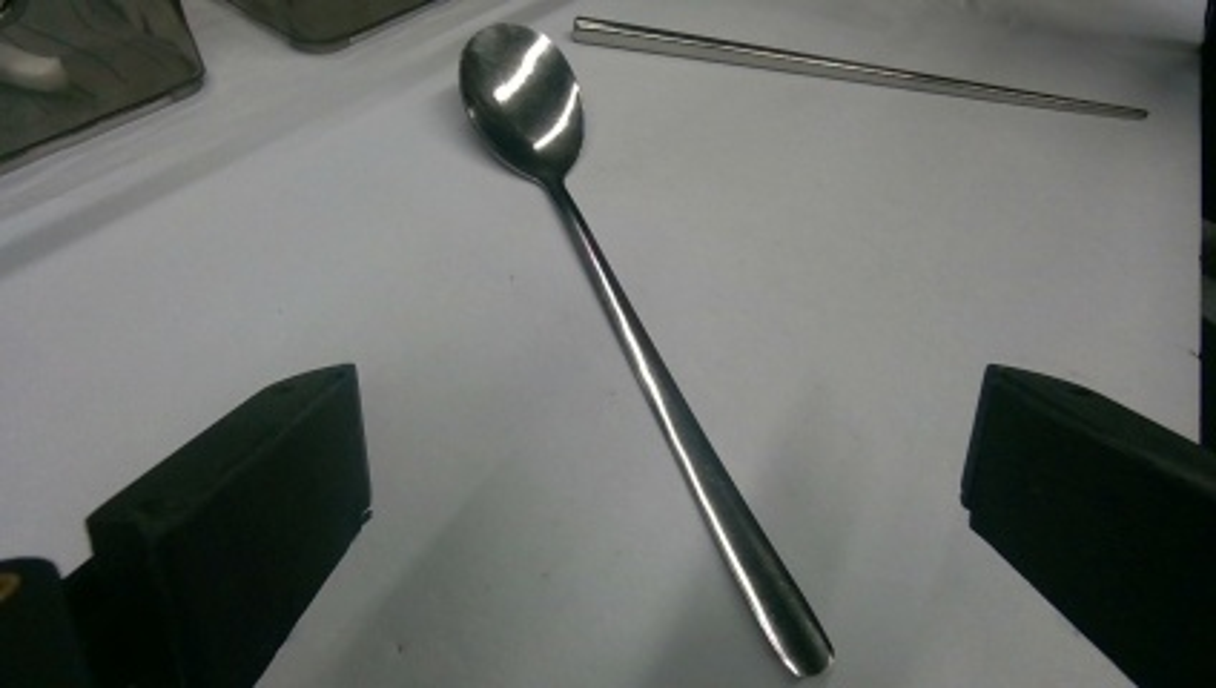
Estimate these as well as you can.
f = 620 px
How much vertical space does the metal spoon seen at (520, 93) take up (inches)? 0.8 inches
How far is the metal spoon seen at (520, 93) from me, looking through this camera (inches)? 7.1 inches
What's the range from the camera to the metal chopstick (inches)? 9.0 inches
